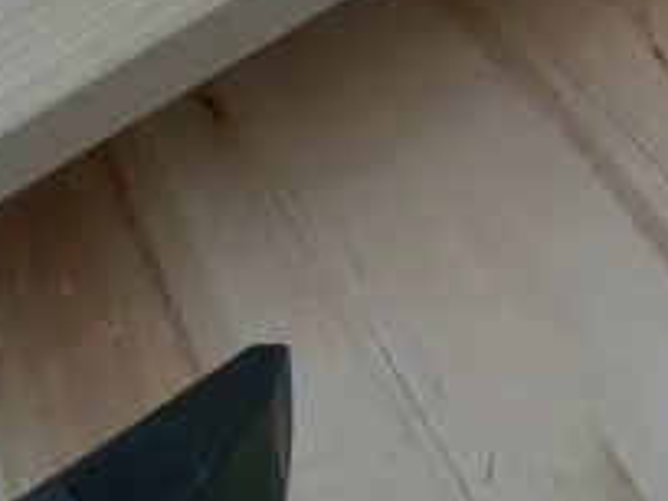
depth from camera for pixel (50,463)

Roughly 19.7 cm

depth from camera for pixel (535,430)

Roughly 16.6 cm

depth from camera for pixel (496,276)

Roughly 18.4 cm

